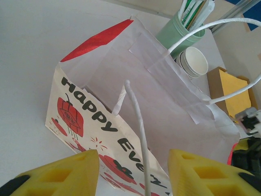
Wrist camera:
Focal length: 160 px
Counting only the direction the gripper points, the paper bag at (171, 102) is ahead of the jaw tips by 14.9 centimetres.
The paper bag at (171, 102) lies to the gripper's right.
